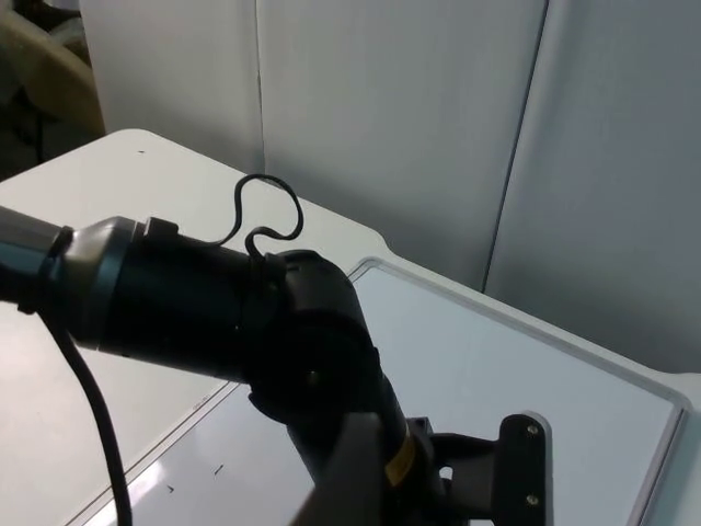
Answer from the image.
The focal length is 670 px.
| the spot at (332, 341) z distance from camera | 10.3 in |
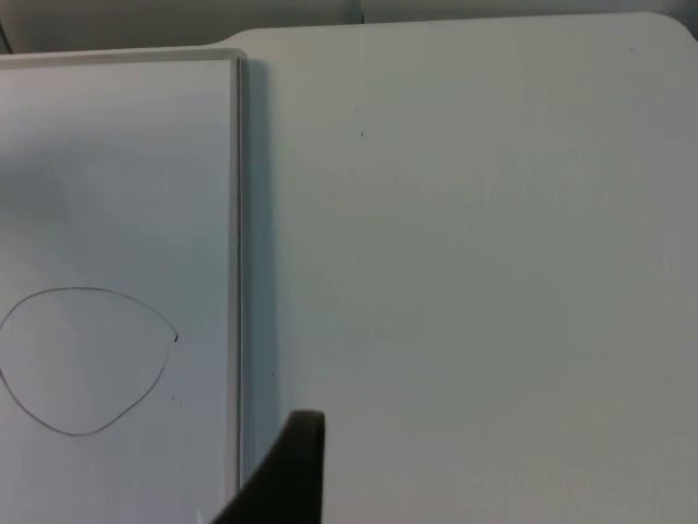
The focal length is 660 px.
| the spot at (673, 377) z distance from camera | 17.0 in |
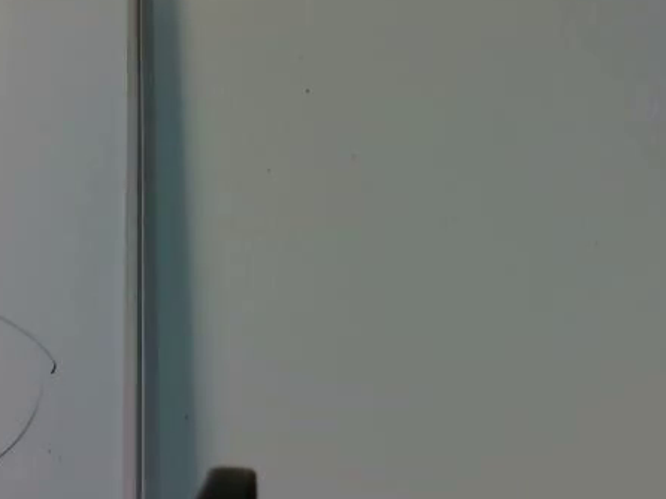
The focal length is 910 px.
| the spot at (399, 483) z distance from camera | 16.2 in |
